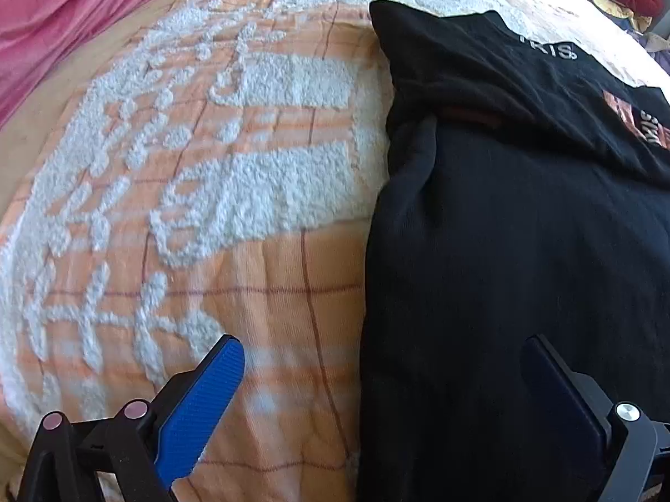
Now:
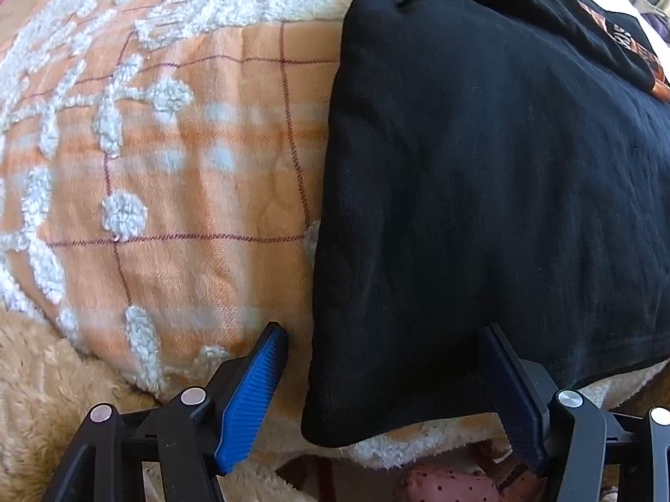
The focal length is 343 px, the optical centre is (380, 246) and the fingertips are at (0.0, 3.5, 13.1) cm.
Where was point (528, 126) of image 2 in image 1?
[555, 318]
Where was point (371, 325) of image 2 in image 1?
out of view
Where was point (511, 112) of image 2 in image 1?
[539, 310]
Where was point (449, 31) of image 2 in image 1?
[476, 232]
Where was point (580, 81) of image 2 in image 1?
[611, 235]
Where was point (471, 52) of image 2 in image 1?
[498, 256]
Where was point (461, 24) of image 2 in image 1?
[489, 210]
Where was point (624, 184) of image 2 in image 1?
[647, 342]
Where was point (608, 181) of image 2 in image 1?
[631, 349]
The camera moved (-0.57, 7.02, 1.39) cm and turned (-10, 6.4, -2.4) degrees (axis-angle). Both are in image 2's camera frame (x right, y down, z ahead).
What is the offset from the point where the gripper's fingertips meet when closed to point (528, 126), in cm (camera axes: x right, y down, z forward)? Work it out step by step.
Match in image 1: (555, 318)
Lens distortion: too large to triangulate
Depth by eye ≈ 14.2 cm
Right of the camera ≈ 6.9 cm
Down from the camera ≈ -5.6 cm
Offset = (right, down, depth) − fingertips = (6.9, -5.6, 14.2) − (0.0, 3.5, 13.1) = (6.9, -9.1, 1.1) cm
If I closed now, would that point be between the fingertips? no
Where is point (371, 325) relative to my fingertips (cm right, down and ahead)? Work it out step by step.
Match in image 1: out of view, so can't triangulate
Depth by eye ≈ 10.7 cm
Right of the camera = (x − centre x) × depth / focal length = (371 − 380) × 10.7 / 343 = -0.3 cm
Down from the camera = (y − centre y) × depth / focal length = (325 − 246) × 10.7 / 343 = 2.5 cm
Offset = (right, down, depth) − fingertips = (-0.3, 2.5, 10.7) − (0.0, 3.5, 13.1) = (-0.3, -1.0, -2.4) cm
If I closed now, would that point be between the fingertips? maybe
